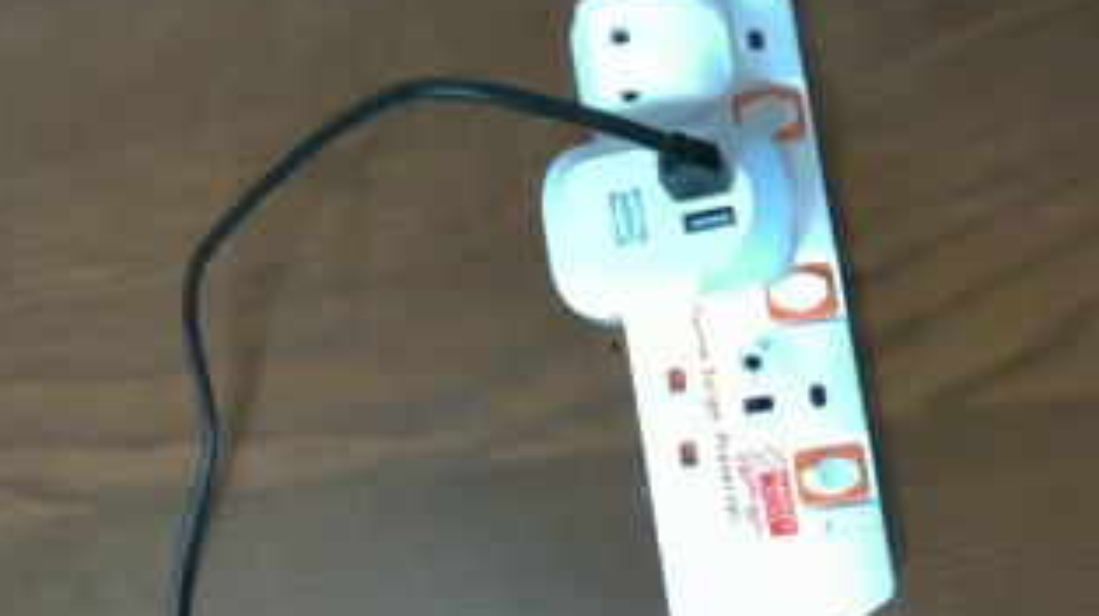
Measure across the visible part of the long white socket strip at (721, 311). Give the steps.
True span ≈ 6.5 cm
Edge pixels: (624, 328), (845, 290)
Apparent span = √((845 − 624)² + (328 − 290)²) = 224 px
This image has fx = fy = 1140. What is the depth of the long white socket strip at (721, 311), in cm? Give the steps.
Depth = focal length × true span / apparent span = 1140 × 6.5 / 224 = 33.1 cm
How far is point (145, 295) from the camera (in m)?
0.407
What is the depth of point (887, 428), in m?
0.348
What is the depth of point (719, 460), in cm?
33.2
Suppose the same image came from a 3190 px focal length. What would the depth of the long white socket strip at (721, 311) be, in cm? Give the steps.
Depth = focal length × true span / apparent span = 3190 × 6.5 / 224 = 92.6 cm
